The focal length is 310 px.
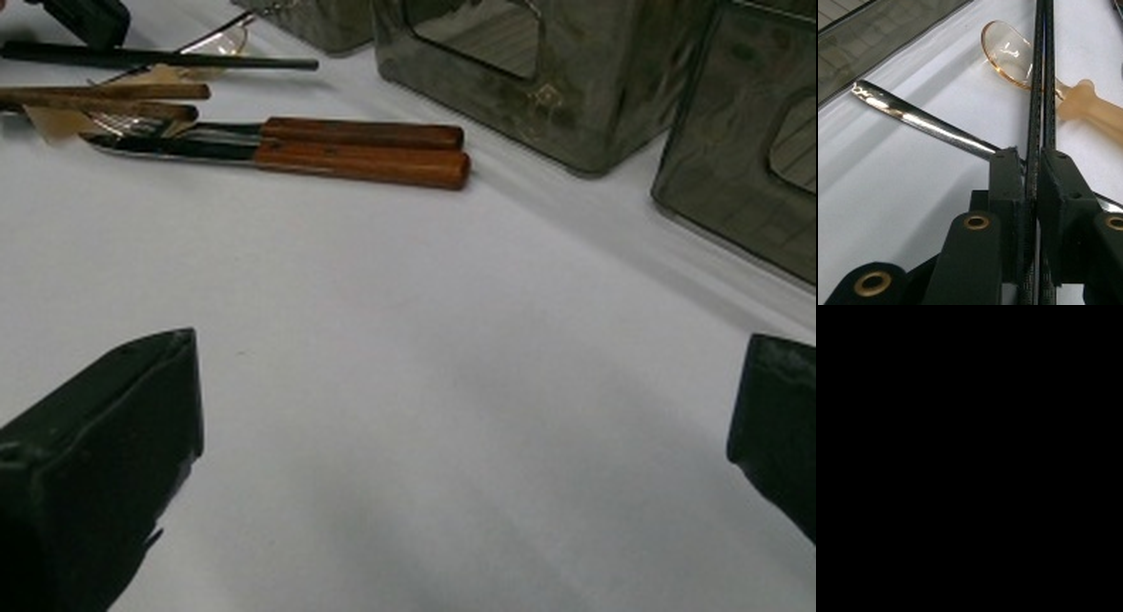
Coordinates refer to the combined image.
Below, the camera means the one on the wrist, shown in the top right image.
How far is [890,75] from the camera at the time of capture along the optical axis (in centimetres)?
15.4

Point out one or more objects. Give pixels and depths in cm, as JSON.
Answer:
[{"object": "metal spoon", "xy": [919, 124], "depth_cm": 14.0}, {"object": "amber plastic spoon", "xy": [1105, 115], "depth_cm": 13.2}, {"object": "black chopsticks", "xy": [1042, 70], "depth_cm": 14.8}]

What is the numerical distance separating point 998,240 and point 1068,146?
0.285ft

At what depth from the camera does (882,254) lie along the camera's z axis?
11.2 centimetres

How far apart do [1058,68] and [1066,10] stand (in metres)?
0.05

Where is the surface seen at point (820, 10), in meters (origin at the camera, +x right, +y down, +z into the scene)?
(-0.079, -0.075, 0.171)

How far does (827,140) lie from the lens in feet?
0.44

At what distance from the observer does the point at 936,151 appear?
0.13 meters

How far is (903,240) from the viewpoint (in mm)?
115

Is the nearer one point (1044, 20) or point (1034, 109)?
point (1034, 109)

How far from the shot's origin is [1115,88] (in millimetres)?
154

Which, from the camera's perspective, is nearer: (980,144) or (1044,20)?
(980,144)

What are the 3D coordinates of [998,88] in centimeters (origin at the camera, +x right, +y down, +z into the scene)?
(1.4, -3.1, 15.2)

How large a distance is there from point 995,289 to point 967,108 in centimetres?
10.5

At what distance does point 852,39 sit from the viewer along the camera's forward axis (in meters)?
0.13

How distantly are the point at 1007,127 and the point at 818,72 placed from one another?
0.265 ft

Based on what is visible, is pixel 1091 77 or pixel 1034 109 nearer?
pixel 1034 109

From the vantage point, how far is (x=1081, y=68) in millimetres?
161
